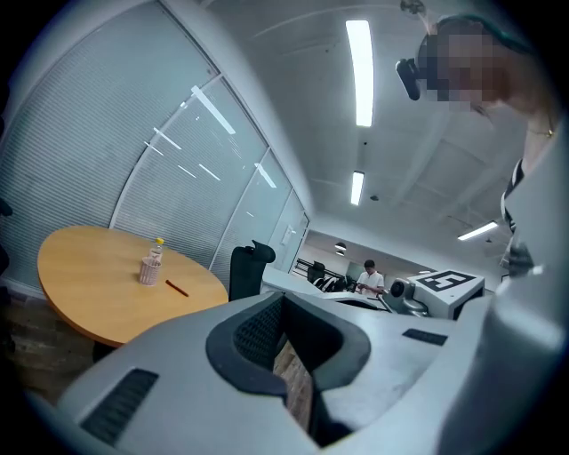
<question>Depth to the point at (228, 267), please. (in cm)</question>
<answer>Estimated at 178 centimeters.</answer>
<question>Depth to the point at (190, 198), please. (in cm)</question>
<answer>Estimated at 108 centimeters.</answer>
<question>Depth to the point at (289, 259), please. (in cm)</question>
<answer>Estimated at 367 centimeters.</answer>
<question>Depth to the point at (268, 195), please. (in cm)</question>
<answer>Estimated at 205 centimeters.</answer>
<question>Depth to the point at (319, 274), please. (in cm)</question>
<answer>Estimated at 272 centimeters.</answer>
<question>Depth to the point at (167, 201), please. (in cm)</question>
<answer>Estimated at 91 centimeters.</answer>
